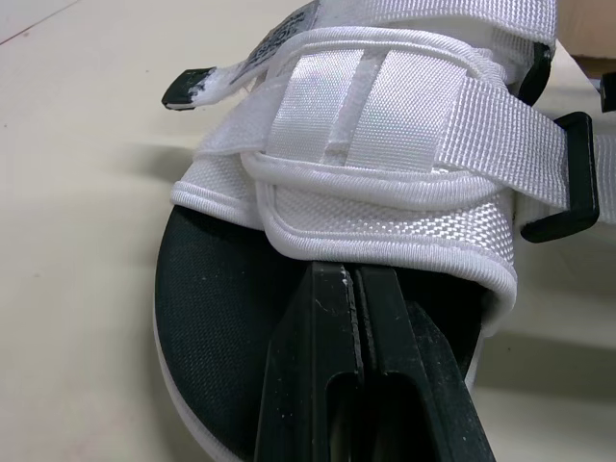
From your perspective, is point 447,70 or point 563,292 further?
point 563,292

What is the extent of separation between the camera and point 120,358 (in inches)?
4.64

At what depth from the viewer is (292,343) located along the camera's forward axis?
64 millimetres

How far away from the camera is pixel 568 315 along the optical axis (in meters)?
0.132

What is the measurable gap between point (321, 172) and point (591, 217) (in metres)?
0.066

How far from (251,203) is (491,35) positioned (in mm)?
80

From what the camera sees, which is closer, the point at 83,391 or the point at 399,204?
the point at 399,204

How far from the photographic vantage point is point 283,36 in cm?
12.2

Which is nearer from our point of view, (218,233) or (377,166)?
(377,166)

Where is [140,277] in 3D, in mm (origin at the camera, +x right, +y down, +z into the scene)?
(-63, 17, 138)

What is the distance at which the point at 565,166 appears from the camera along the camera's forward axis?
95 mm

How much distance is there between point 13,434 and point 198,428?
0.058 m

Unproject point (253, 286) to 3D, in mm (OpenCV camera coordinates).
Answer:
(-16, 15, 104)

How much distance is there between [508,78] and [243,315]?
3.84 inches

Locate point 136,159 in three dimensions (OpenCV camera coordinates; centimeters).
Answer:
(-8.5, -3.5, 18.2)

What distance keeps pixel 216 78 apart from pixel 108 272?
0.088 metres

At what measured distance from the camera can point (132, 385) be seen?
112 millimetres

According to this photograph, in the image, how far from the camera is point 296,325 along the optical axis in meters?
0.066

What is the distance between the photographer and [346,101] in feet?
0.297

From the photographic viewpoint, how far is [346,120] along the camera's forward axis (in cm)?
8.9

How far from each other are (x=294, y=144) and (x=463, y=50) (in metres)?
0.049
